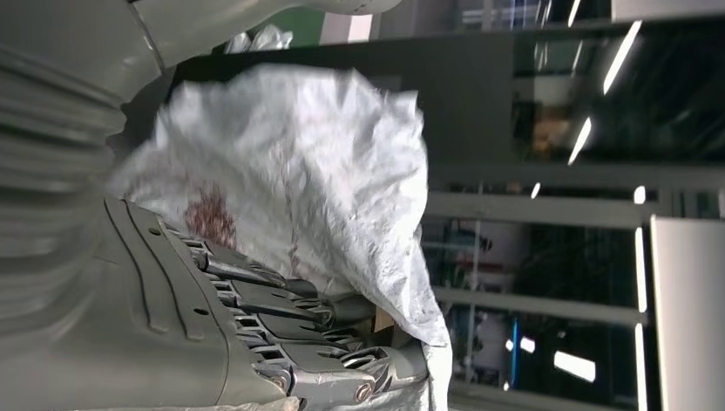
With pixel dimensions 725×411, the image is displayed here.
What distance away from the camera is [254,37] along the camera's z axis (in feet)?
1.983

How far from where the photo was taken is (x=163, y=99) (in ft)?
1.456

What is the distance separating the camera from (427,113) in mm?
340

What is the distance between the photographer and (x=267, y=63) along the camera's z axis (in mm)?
416
